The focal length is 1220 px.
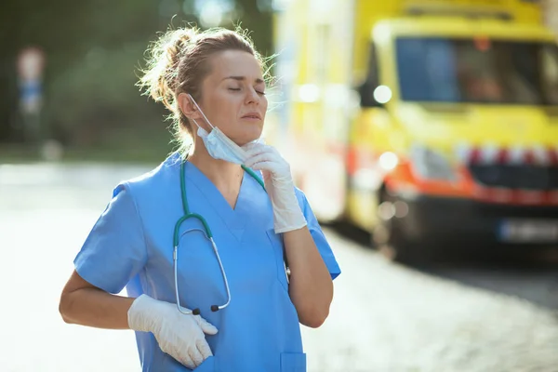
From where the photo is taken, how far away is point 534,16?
12.9m

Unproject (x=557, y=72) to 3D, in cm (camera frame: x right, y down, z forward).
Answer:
(272, -111, 1195)

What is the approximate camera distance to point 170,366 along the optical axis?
313 centimetres

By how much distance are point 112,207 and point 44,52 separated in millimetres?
43230

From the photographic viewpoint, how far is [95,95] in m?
43.4

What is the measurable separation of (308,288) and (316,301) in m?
0.05

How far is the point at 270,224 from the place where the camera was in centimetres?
325

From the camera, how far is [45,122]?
1678 inches

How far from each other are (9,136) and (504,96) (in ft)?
113

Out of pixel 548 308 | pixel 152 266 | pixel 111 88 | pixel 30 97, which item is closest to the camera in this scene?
pixel 152 266

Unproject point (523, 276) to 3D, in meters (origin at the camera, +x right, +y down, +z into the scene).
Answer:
(2.12, 0.79, 10.62)

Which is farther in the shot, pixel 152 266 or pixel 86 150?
pixel 86 150

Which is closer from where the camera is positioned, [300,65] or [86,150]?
[300,65]

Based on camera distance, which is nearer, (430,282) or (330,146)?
(430,282)

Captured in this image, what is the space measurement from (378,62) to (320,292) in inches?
344

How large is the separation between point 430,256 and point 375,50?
2076 millimetres

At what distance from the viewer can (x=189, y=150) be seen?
339 centimetres

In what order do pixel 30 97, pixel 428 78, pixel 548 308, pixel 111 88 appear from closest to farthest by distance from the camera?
pixel 548 308
pixel 428 78
pixel 30 97
pixel 111 88

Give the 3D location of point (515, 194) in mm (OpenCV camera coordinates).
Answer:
(2099, 78, 10859)

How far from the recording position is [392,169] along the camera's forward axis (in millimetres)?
11148

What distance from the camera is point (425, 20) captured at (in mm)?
11953

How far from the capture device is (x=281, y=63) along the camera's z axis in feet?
55.5

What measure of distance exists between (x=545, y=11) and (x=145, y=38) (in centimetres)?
3650
